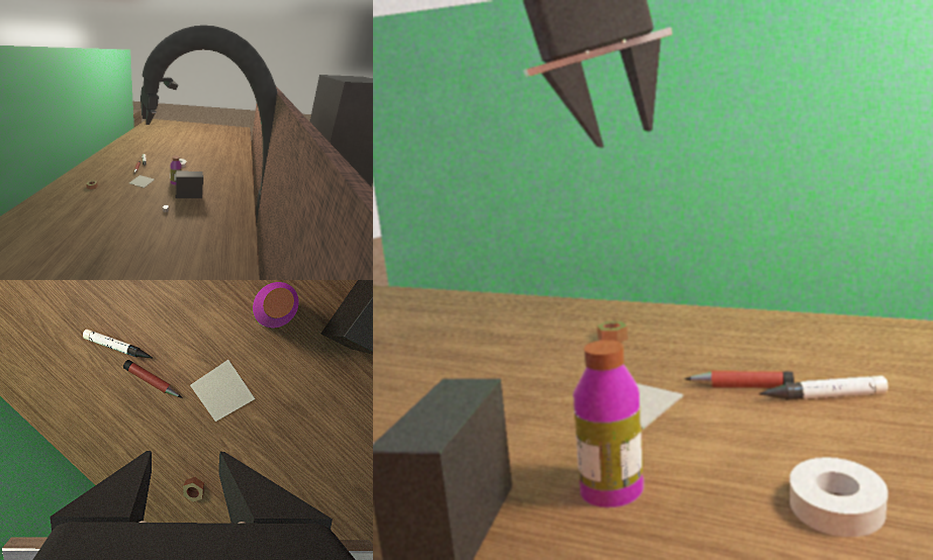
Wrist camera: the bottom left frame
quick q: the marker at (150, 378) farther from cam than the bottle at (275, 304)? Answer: Yes.
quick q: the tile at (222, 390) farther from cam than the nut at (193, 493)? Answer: No.
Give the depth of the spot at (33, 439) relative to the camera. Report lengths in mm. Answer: 704 millimetres, roughly.
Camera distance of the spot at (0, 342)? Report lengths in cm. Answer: Its depth is about 50.1 centimetres.
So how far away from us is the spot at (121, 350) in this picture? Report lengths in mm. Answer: Its depth is about 424 millimetres.
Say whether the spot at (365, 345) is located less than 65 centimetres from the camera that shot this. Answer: Yes.
